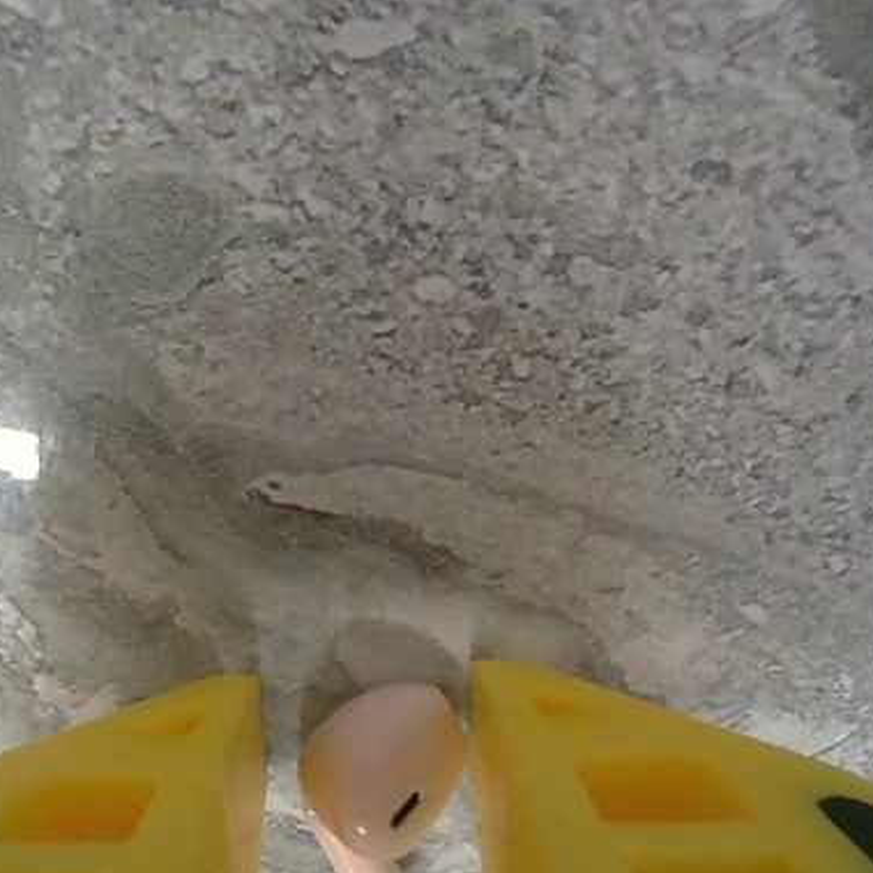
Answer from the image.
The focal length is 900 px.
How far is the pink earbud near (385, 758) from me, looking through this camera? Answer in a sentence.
The camera is separated from the pink earbud near (385, 758) by 88 millimetres.

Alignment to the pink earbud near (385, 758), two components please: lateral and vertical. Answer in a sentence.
You point straight at the pink earbud near (385, 758) after moving 2 millimetres right and 0 millimetres down.

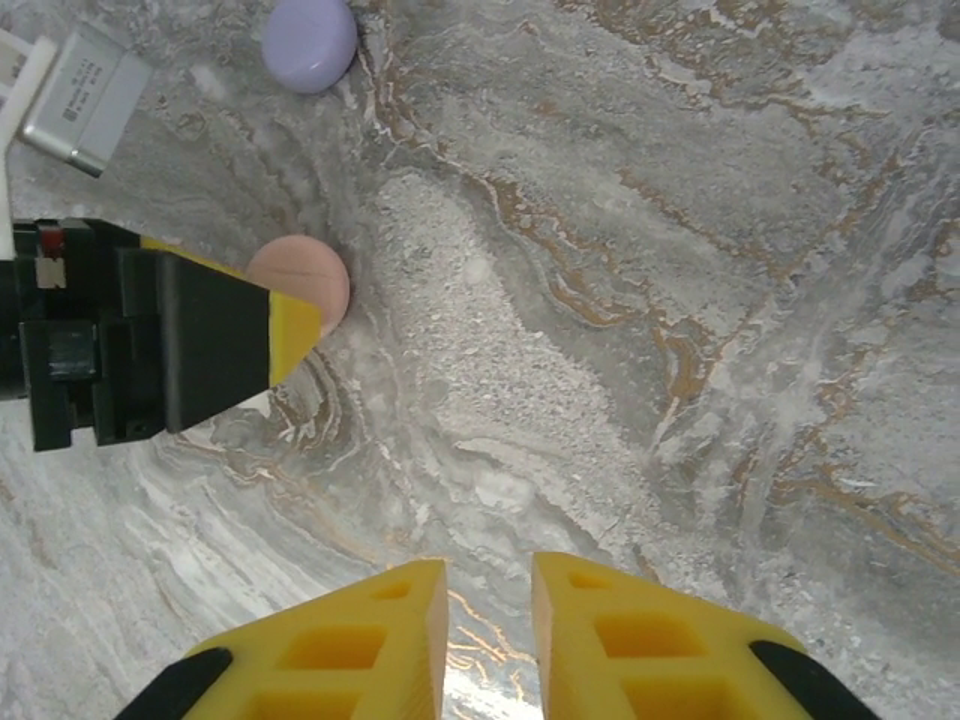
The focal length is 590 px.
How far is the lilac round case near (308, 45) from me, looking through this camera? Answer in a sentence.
The camera is separated from the lilac round case near (308, 45) by 274 millimetres.

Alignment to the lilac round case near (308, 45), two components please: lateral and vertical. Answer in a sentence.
You point straight at the lilac round case near (308, 45) after moving 82 millimetres left and 89 millimetres up.

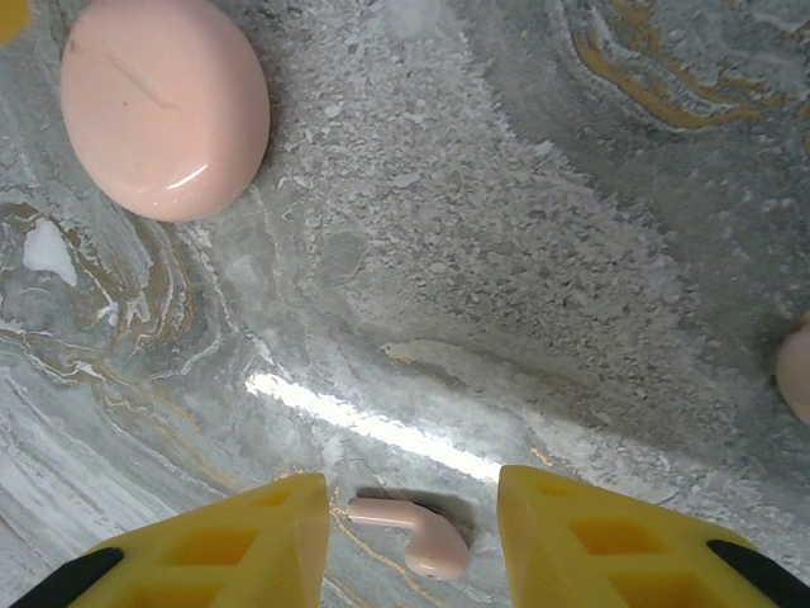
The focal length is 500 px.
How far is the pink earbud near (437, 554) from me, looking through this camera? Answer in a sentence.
The camera is separated from the pink earbud near (437, 554) by 115 millimetres.

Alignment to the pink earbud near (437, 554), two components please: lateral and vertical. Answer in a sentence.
You point straight at the pink earbud near (437, 554) after moving 6 millimetres right and 30 millimetres down.

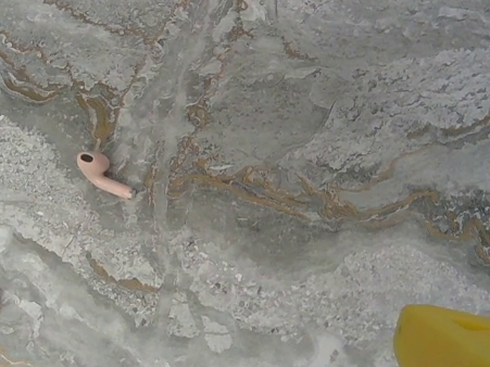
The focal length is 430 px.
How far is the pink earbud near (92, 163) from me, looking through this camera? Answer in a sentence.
The camera is separated from the pink earbud near (92, 163) by 199 millimetres.

